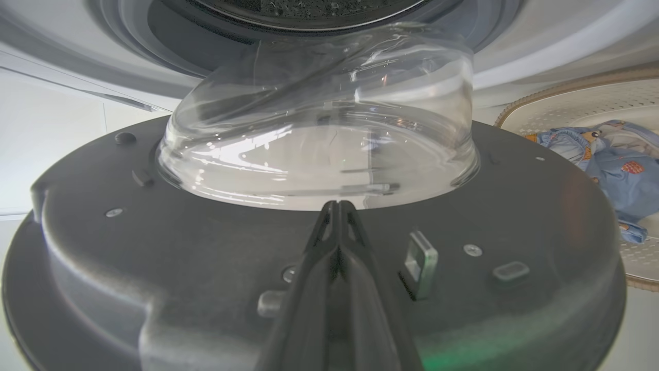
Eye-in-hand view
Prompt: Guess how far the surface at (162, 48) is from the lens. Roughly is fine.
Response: 8 inches.

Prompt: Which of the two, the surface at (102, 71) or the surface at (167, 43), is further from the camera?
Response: The surface at (102, 71).

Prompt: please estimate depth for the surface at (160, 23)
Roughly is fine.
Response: 8 inches.

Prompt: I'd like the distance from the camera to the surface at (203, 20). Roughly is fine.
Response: 9 inches.

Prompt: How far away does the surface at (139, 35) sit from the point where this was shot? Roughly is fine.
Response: 7 inches.

